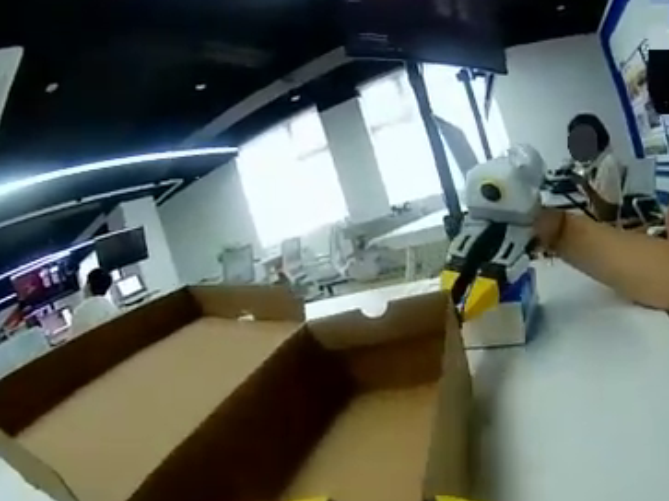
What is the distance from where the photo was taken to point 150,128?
12.818 ft

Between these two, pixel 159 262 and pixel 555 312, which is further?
pixel 159 262

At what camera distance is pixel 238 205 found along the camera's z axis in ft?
18.256

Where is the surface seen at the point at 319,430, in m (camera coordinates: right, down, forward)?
(-0.015, 0.159, 0.319)

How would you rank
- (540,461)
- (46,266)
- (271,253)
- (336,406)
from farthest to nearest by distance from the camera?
(271,253) > (46,266) > (336,406) > (540,461)

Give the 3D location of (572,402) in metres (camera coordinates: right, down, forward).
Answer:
(0.193, 0.116, 0.254)

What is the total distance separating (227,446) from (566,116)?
448.5 centimetres

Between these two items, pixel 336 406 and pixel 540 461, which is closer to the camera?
pixel 540 461

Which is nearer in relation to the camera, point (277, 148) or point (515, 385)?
point (515, 385)

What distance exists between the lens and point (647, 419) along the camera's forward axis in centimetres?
19.1

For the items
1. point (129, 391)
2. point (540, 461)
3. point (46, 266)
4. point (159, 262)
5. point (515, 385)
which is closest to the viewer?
point (540, 461)

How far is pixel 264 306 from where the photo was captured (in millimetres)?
414

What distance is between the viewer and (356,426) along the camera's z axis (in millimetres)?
315

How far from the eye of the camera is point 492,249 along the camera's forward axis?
0.401 m

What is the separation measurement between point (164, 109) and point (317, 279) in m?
2.604

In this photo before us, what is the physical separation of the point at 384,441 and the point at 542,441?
5.00 inches

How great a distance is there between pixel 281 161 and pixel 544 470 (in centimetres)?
531.1

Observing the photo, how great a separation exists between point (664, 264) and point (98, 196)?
5.875m

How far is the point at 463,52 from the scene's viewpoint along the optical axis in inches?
36.50

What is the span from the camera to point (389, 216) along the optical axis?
460.1cm

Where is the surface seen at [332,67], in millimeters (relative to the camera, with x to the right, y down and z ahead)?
(-65, -2071, 4009)

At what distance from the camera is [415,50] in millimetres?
840

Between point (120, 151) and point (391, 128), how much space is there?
3251 mm
